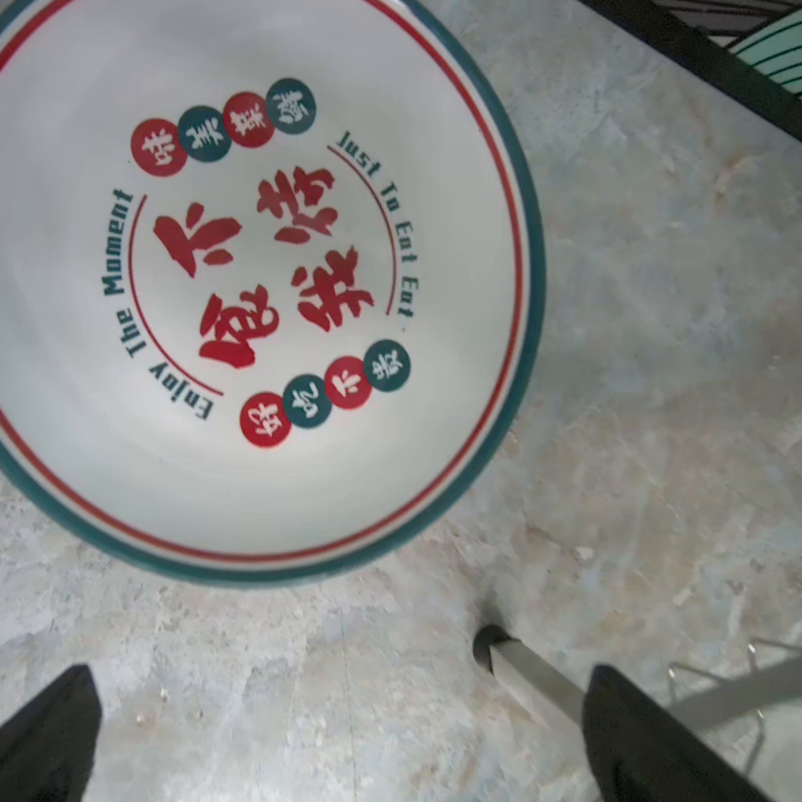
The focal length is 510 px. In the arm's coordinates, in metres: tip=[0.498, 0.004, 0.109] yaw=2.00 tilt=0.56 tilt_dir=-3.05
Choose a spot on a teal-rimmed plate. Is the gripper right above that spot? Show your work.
Teal-rimmed plate: pixel (231, 255)
Spot straight below the gripper: (291, 581)
Error right in the image ~ -0.019 m
Error up in the image ~ 0.104 m
Image right, in the arm's axes = (cos(yaw), sin(yaw)) = (cos(2.00), sin(2.00)) = (-0.416, 0.909)
Image up, in the arm's axes = (-sin(yaw), cos(yaw)) = (-0.909, -0.416)
Move = error right * image right + error up * image up = -0.019 * (-0.416, 0.909) + 0.104 * (-0.909, -0.416) = (-0.087, -0.061) m
Goal = tip + move = (0.498, 0.004) + (-0.087, -0.061) = (0.411, -0.057) m
Distance to move = sqrt((-0.087)**2 + (-0.061)**2) = 0.106 m
Lined up (within 0.02 m)? 0.106 >= 0.02, so no
